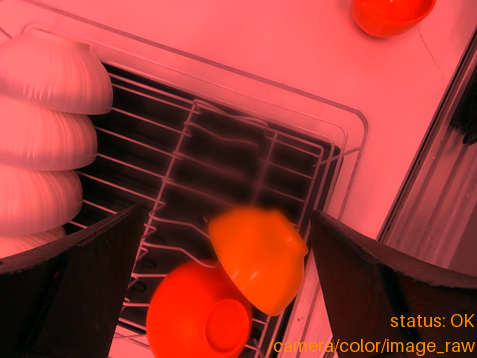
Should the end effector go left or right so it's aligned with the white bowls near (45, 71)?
left
